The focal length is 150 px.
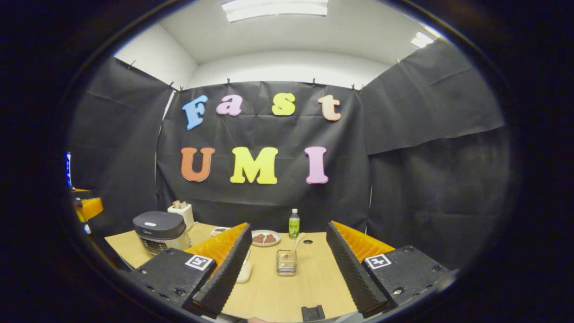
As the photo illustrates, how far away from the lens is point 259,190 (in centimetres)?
108.5

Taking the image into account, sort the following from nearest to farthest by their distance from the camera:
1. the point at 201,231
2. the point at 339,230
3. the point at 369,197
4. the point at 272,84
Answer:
1. the point at 339,230
2. the point at 201,231
3. the point at 369,197
4. the point at 272,84

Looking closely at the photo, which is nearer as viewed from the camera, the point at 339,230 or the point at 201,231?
the point at 339,230

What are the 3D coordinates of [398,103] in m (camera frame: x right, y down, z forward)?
(0.781, -0.466, 0.753)

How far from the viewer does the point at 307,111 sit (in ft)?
3.981

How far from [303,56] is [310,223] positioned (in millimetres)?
2027

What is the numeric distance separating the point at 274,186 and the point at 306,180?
243 millimetres

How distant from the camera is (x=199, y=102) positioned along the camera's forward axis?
45.35 inches

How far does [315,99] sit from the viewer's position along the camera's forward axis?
1240mm

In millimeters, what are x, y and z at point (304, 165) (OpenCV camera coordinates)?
(134, 35, 1120)

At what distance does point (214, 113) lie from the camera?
1155mm

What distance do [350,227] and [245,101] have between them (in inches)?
58.84

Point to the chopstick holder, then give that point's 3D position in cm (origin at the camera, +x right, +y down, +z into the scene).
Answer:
(286,262), at (-0.1, 39.9, 41.0)

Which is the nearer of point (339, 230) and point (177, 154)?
point (339, 230)

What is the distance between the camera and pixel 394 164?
0.820 metres

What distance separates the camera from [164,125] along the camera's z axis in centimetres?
102.4

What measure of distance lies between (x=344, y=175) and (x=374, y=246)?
1090 millimetres

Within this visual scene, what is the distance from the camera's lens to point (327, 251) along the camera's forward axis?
59.6cm
